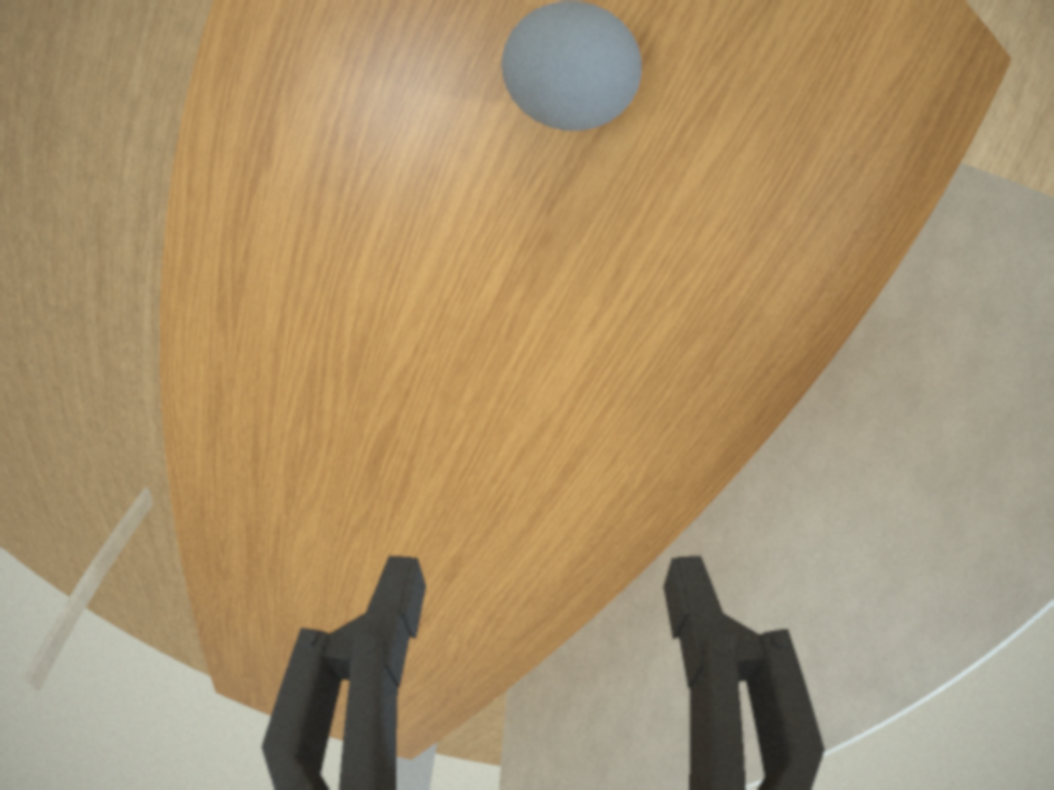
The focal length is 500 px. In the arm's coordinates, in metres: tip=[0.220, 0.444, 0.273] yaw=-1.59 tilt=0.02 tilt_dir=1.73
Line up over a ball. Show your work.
Ball: at (572, 66)
Going straight down, the gripper lands at: (552, 275)
Gap right in the image: about 0.011 m
Gap up in the image: about 0.126 m
Image right, in the arm's axes = (cos(yaw), sin(yaw)) = (cos(-1.59), sin(-1.59)) = (-0.019, -1.000)
Image up, in the arm's axes = (-sin(yaw), cos(yaw)) = (1.000, -0.019)
Move = gap right * image right + gap up * image up = 0.011 * (-0.019, -1.000) + 0.126 * (1.000, -0.019) = (0.126, -0.013) m
Target = tip + move = (0.220, 0.444) + (0.126, -0.013) = (0.346, 0.431) m
Length of the move = sqrt(0.126^2 + (-0.013)^2) = 0.127 m
Lined up before the move (within 0.02 m)? 0.127 >= 0.02, so no
